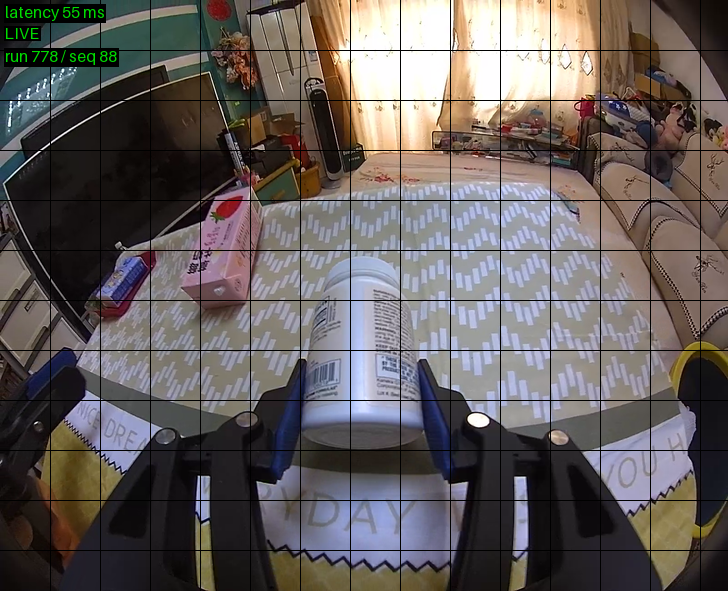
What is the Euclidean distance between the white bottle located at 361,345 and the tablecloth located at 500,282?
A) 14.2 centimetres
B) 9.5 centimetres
A)

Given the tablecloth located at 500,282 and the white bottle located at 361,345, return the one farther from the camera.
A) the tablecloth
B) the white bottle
A)

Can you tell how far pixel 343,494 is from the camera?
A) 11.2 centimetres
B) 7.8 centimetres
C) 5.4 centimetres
A)

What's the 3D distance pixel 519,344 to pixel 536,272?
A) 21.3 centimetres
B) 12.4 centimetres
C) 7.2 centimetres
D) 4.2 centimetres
C)

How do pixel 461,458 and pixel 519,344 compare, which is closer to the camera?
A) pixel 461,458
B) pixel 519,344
A)

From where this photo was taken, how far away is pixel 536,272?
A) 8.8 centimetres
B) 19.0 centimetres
B)

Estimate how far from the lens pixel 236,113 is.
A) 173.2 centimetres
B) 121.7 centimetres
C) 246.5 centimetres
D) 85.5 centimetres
A)

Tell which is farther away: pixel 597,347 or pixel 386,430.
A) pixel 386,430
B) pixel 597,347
B)

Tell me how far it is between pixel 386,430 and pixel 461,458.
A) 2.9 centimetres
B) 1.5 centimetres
A)

